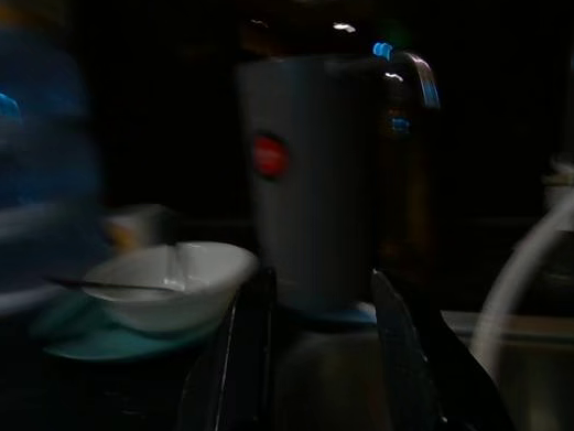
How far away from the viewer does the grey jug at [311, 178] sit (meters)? 0.418 m
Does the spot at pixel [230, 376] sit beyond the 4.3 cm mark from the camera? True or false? true
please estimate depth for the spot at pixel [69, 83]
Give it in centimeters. 58.0 cm
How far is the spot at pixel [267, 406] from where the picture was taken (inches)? 2.7 in
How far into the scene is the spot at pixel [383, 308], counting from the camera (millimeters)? 98 mm
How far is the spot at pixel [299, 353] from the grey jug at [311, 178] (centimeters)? 16.5 cm
